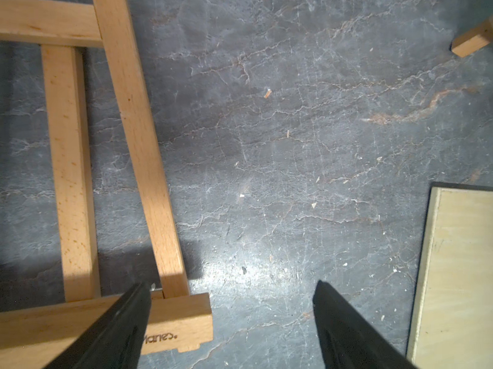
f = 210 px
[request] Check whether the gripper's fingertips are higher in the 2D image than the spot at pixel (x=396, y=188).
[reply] no
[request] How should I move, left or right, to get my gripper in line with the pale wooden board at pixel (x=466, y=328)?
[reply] right
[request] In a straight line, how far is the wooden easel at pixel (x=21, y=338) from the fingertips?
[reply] 134 millimeters
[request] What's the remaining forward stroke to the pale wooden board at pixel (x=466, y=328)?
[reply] 94 millimeters
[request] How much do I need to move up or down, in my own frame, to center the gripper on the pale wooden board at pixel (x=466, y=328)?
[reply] down: 197 millimeters
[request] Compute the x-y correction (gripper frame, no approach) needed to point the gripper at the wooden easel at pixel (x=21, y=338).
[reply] left: 125 millimeters, then down: 48 millimeters
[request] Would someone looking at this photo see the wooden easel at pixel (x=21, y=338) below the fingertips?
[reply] yes
